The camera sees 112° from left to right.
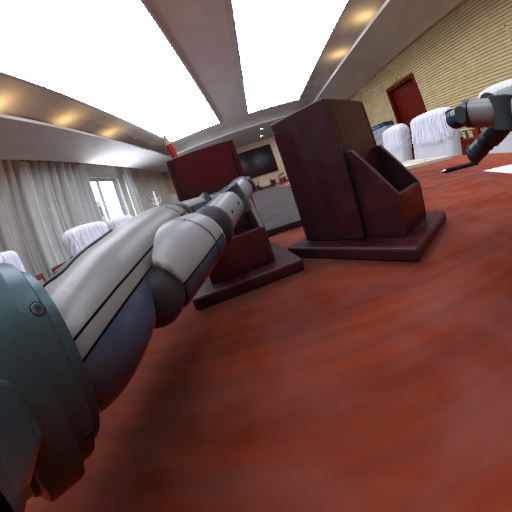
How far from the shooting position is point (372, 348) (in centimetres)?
10.1

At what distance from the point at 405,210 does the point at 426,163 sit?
0.805 meters

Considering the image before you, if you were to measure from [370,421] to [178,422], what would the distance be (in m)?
0.077

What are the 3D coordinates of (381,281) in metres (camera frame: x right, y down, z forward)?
(0.080, 0.016, 0.153)

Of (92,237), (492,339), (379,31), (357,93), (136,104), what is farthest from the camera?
(357,93)

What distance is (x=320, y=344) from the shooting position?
11.8 centimetres

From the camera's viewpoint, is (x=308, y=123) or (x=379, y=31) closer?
(x=308, y=123)

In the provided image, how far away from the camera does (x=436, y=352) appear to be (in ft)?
0.267

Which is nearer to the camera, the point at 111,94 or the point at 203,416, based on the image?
the point at 203,416

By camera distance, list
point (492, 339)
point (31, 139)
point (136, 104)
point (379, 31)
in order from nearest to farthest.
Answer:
point (492, 339) < point (31, 139) < point (379, 31) < point (136, 104)

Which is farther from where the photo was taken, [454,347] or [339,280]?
[339,280]

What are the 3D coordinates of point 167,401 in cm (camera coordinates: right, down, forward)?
(-4.3, 7.0, 10.8)

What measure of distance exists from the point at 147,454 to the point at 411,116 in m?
5.879

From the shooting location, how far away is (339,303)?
0.484 feet

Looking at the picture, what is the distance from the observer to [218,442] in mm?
78

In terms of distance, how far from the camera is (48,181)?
10.392 ft

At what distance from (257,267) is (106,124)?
4.832 meters

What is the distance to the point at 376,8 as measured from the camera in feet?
6.885

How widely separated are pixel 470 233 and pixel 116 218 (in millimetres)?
2846

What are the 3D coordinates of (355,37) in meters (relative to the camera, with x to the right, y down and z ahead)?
(1.616, -3.548, 2.977)

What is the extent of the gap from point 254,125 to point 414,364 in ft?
25.348

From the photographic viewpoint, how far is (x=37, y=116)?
2.202 m

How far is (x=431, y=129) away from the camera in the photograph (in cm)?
151.4
